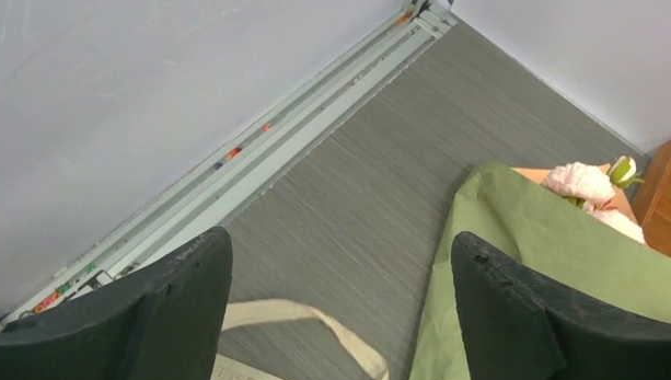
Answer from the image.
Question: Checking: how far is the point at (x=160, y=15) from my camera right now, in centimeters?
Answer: 36.2

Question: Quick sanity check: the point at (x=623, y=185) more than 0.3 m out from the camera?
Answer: Yes.

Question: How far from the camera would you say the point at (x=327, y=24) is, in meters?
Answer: 0.604

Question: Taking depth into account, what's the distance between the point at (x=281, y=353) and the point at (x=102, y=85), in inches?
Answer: 11.1

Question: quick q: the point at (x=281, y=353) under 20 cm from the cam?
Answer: No.

